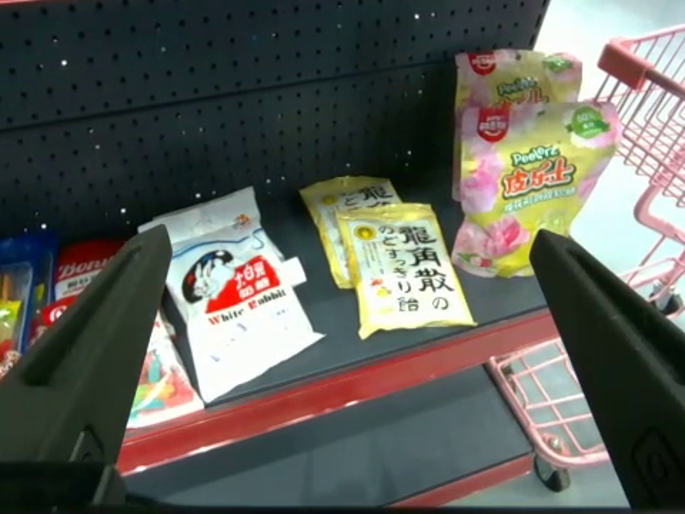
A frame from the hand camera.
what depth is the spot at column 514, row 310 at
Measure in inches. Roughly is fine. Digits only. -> 22
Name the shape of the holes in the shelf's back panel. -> Small and round
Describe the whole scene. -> A dark store shelf with a red front edge and a perforated back panel displays several bags of candy, including White Rabbit, yellow packets with Japanese writing and green and pink Peelerz pouches. More colourful packages sit at the left, partly hidden by one of the two dark gripper jaws. A pink wire shopping cart stands on the pale floor to the right.
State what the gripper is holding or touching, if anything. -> The gripper does not appear to be holding anything; its jaws are open.
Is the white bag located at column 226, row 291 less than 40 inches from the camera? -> Yep
